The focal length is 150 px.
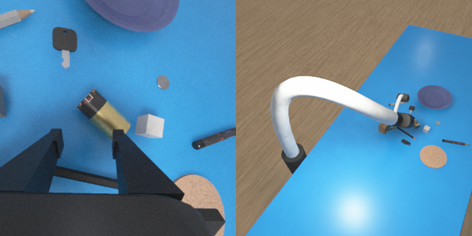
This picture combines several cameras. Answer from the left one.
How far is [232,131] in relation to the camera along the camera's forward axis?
0.234 meters

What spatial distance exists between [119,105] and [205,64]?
16.6 cm

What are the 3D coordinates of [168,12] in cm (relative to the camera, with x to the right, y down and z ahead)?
(6.4, -13.8, 20.6)

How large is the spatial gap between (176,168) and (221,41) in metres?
0.230

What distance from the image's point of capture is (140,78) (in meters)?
0.191

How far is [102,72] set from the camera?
0.556 feet

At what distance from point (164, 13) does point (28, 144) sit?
22.7 cm

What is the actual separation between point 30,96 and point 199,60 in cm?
24.2

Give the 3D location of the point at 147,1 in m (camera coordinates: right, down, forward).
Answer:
(0.038, -0.158, 0.211)

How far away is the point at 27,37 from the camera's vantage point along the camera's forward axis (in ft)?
0.453

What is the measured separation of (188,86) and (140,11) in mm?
120

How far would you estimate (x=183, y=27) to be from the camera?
24.1 centimetres

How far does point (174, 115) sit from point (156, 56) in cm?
8.2

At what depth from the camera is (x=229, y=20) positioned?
0.296 m

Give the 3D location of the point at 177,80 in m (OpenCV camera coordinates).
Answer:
(0.078, -0.051, 0.218)

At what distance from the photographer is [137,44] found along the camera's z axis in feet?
0.648

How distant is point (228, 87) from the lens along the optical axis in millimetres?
264

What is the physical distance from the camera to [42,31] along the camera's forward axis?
0.146 meters
